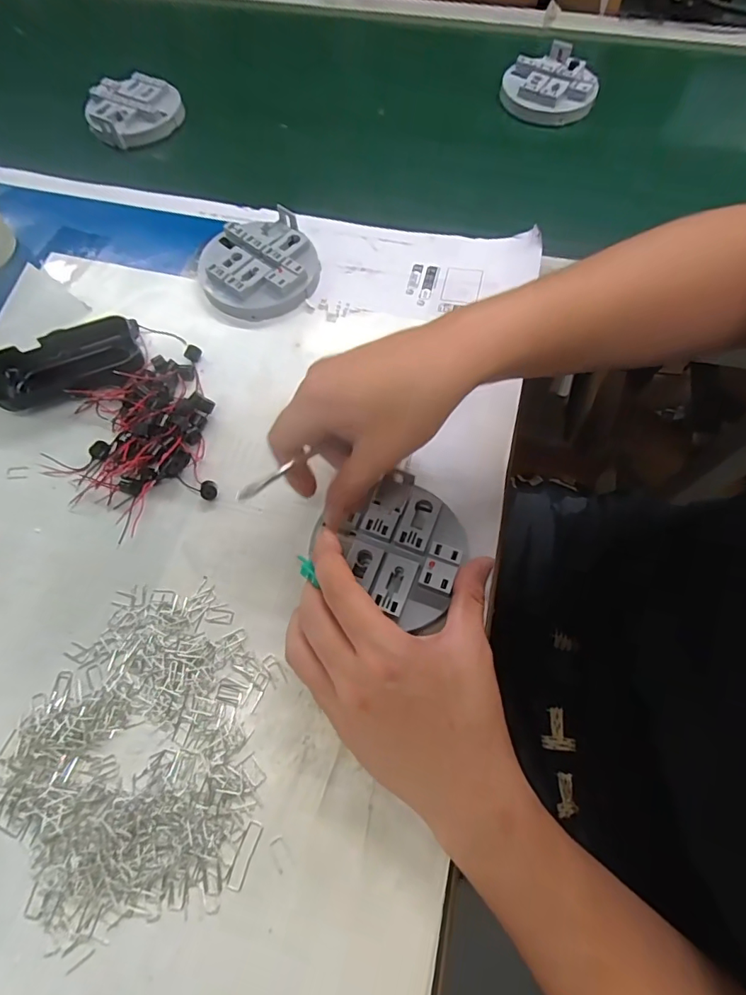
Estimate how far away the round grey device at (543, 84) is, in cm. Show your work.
Edges: (500, 84), (599, 84)
Real span ≈ 11.1 cm
Apparent span = 599 − 500 = 99 px
Focal length ≈ 480 px
Depth = focal length × real span / apparent span = 480 × 11.1 / 99 = 53.8 cm
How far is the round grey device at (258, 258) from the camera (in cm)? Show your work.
Edges: (201, 288), (315, 249)
Real span ≈ 10.7 cm
Apparent span = √((315 − 201)² + (288 − 249)²) = 120 px
Depth = focal length × real span / apparent span = 480 × 10.7 / 120 = 42.8 cm
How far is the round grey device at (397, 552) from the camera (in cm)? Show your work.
Edges: (345, 522), (447, 610)
Real span ≈ 8.9 cm
Apparent span = √((447 − 345)² + (610 − 522)²) = 135 px
Depth = focal length × real span / apparent span = 480 × 8.9 / 135 = 31.6 cm
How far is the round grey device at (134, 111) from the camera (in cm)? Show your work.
Edges: (83, 111), (185, 111)
Real span ≈ 11.4 cm
Apparent span = 185 − 83 = 102 px
Depth = focal length × real span / apparent span = 480 × 11.4 / 102 = 53.6 cm
